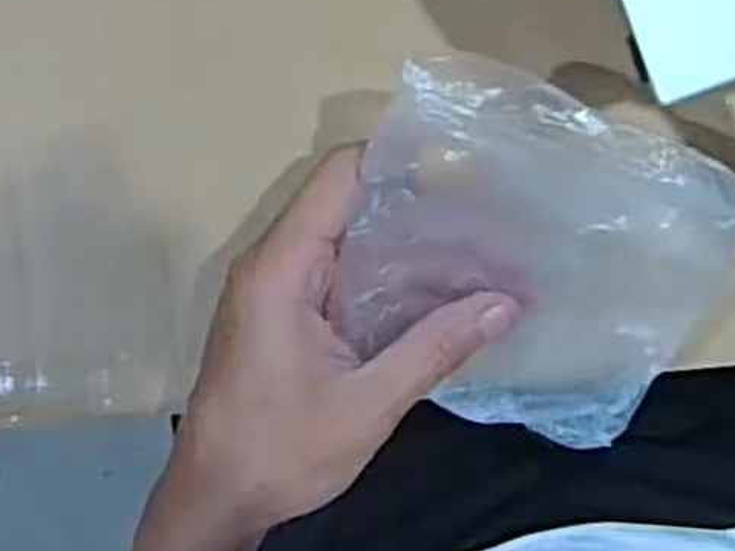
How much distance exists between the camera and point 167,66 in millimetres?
426

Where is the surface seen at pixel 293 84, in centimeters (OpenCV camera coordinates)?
(-2.8, -7.2, 42.2)

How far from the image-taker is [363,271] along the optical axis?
0.367 metres

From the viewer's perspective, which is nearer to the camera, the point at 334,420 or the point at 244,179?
the point at 334,420

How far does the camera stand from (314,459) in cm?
35.6

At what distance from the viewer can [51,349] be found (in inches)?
16.80

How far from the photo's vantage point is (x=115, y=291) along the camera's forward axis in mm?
429

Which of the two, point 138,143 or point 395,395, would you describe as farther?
point 138,143

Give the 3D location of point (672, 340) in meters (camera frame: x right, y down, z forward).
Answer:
(0.100, 0.021, 0.373)

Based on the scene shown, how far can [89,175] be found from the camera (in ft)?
1.415

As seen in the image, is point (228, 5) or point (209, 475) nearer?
point (209, 475)

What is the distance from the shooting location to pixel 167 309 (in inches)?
16.81

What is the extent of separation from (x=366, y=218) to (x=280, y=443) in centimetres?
7.6

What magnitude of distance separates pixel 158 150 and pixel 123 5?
0.058 meters

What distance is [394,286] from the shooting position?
0.371 meters

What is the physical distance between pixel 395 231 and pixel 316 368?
2.00 inches

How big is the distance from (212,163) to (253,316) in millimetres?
97

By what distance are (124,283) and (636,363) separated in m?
0.192

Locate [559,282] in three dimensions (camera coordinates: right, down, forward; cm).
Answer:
(6.3, 0.2, 37.1)

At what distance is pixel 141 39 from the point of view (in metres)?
0.427

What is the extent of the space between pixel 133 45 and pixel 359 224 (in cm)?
13.3
